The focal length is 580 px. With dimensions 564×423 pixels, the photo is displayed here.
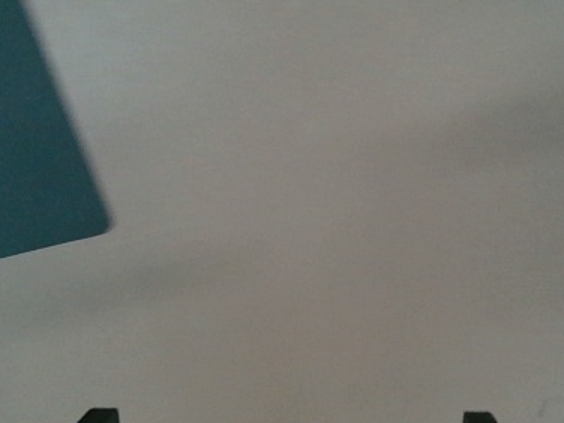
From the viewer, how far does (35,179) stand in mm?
414

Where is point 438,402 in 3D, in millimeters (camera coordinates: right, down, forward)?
(126, 153, 454)

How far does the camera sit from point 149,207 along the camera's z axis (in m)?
0.42

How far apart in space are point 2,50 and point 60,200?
0.339ft

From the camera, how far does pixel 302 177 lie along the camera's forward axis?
0.40 metres

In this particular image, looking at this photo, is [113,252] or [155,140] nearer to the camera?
[155,140]

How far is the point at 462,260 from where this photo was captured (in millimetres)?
412

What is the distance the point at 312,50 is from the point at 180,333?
0.23 metres

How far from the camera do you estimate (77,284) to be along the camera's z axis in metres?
0.44

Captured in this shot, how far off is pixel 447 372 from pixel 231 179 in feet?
0.74

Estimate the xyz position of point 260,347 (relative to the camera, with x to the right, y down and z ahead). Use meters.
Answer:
(-0.016, 0.105, 0.448)

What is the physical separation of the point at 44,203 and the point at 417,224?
0.26 meters

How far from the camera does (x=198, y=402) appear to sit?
470mm

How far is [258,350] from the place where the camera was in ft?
1.47

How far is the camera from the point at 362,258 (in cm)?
41.7

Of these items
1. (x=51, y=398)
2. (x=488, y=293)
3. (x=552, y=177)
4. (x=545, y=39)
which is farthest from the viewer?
(x=51, y=398)

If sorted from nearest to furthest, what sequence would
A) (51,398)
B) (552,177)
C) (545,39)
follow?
(545,39) → (552,177) → (51,398)

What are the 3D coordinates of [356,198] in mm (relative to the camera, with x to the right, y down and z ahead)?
(52, -9, 403)

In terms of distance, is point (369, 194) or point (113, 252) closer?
point (369, 194)

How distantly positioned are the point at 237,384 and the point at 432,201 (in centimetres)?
21.0

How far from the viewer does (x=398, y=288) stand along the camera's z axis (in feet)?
1.39

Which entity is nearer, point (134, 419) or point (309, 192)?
point (309, 192)

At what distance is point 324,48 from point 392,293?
0.594ft
